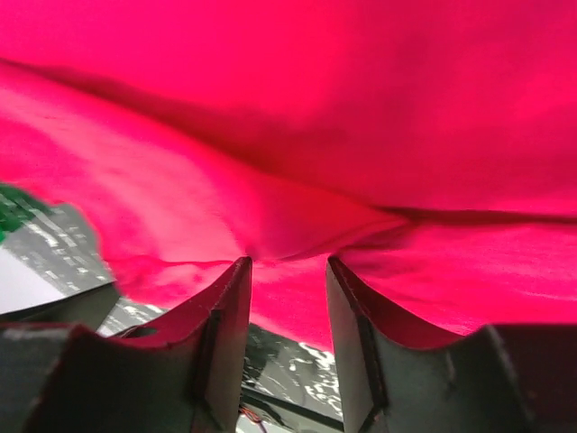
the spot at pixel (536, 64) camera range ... 72 millimetres
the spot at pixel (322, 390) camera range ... 335 millimetres
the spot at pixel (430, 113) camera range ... 89 millimetres
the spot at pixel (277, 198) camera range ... 128 millimetres
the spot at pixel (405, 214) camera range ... 111 millimetres
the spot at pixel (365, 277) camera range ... 139 millimetres
